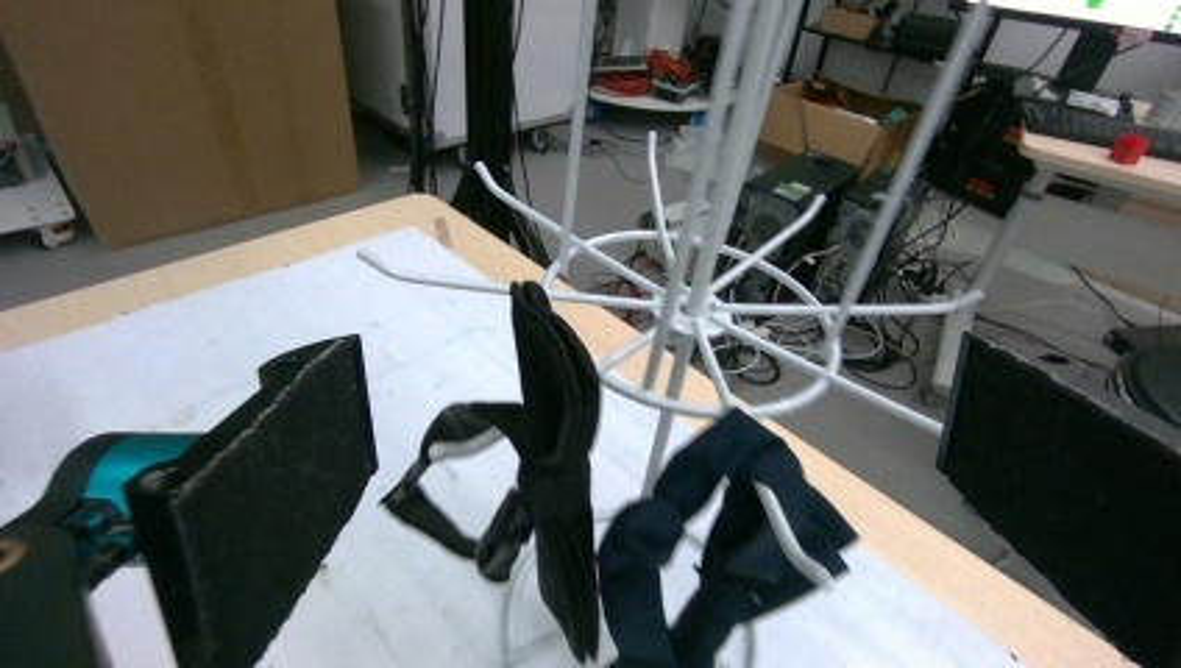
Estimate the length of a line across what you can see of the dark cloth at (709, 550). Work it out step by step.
True size ≈ 6.2 cm
Endpoints: (610, 629), (803, 478)
Size in the image = √((803 - 610)² + (629 - 478)²) = 245 px
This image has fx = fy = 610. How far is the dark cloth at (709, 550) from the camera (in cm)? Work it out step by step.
Distance = focal length · true size / size in the image = 610 · 6.2 / 245 = 15.4 cm
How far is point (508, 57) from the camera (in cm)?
139.5
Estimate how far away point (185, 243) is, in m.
1.784
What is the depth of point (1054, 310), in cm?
187.6
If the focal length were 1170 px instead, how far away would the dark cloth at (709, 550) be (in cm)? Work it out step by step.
Distance = focal length · true size / size in the image = 1170 · 6.2 / 245 = 29.6 cm
